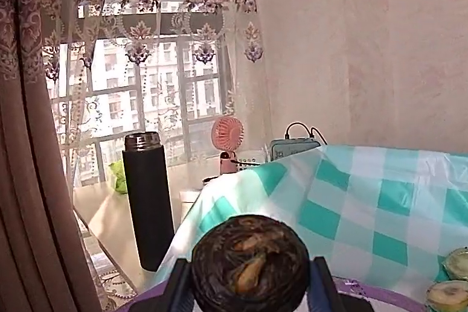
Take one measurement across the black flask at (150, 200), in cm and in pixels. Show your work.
Actual size ≈ 6.5 cm
Edge pixels: (129, 204), (170, 198)
Size in the image = √((170 - 129)² + (204 - 198)²) = 41 px
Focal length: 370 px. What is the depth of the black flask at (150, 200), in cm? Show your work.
Depth = focal length · actual size / size in the image = 370 · 6.5 / 41 = 58.7 cm
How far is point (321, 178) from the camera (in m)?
0.596
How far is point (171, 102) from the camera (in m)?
1.330
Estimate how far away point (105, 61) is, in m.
1.042
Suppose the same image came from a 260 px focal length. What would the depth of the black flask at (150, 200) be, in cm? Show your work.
Depth = focal length · actual size / size in the image = 260 · 6.5 / 41 = 41.2 cm
